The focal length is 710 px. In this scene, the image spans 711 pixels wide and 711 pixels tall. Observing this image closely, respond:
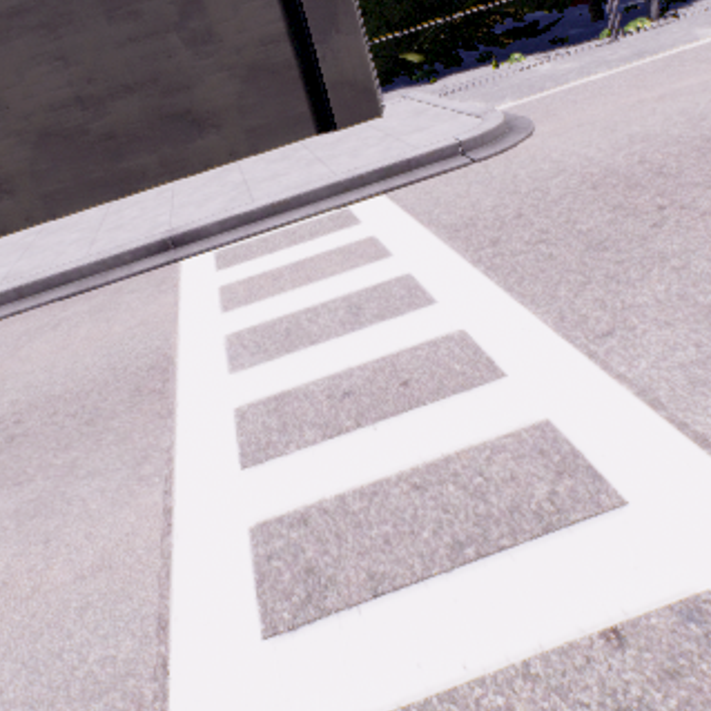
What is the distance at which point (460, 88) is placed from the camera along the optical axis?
14.4 m

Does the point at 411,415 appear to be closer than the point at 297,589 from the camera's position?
No

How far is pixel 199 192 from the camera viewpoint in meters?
11.5

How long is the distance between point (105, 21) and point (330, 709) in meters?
11.9

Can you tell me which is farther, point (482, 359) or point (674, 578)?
point (482, 359)

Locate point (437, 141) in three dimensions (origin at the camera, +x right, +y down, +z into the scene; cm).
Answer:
(118, -313, 1006)

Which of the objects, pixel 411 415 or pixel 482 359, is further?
pixel 482 359

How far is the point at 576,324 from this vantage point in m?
5.28

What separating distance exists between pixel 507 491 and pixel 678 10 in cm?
1596

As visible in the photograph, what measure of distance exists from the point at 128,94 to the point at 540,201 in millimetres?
8142

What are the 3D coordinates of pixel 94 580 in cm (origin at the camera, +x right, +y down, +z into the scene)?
(-150, 125, 421)

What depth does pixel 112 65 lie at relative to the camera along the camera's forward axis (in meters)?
11.9

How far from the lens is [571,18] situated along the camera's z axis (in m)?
19.4

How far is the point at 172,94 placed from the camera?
12.3 meters

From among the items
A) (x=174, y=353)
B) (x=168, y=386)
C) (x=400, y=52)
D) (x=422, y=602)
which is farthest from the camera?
(x=400, y=52)

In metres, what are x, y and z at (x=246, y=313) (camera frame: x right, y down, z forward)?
(-1.11, -0.46, 7.10)

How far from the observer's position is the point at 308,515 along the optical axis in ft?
13.9

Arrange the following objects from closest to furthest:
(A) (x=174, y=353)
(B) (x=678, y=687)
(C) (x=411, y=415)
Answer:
(B) (x=678, y=687), (C) (x=411, y=415), (A) (x=174, y=353)

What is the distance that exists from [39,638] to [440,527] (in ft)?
7.21

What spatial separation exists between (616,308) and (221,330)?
3.55m

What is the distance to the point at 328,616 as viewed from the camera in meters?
3.57

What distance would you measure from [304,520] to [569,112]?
8745 mm

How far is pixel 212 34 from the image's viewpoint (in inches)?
473
